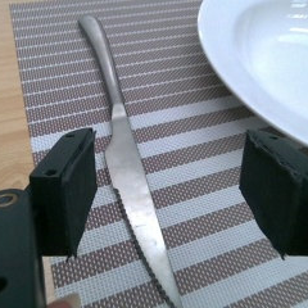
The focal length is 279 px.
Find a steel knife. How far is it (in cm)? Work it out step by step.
Location: (127, 167)
Edges: (108, 168), (141, 159)
Size in the image = √((141 - 108)² + (168 - 159)²) = 34 px
True size ≈ 2.0 cm
Distance = focal length · true size / size in the image = 279 · 2.0 / 34 = 16.4 cm
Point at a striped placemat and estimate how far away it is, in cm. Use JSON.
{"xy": [181, 96], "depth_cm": 20.6}
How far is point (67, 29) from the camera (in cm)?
23.5
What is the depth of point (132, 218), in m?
0.151
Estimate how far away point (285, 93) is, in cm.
20.9
